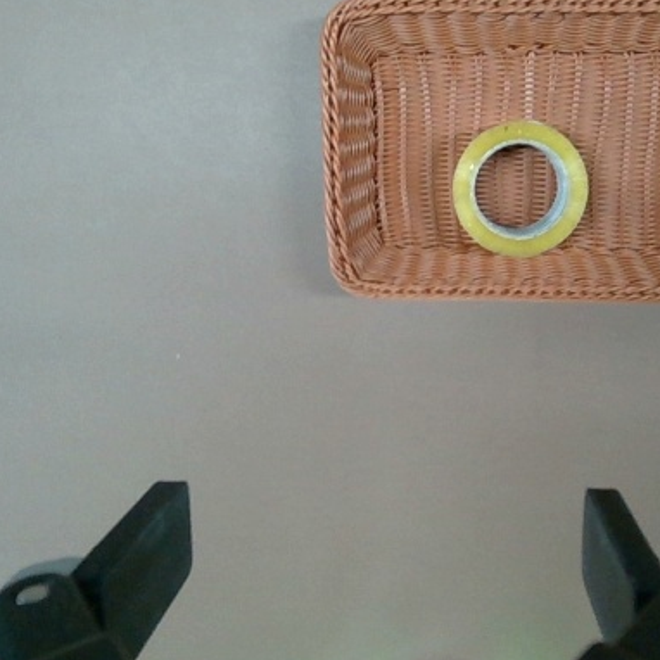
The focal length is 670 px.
**Moving forward 90 cm along where it's aimed, does the hand stay short of the tape? Yes or no?**
no

**Quick one: is the tape leftward of the tool tip? Yes or no?**
no

**Given the wrist camera frame, should the end effector be moved up or down to point directly at the tape?**
up

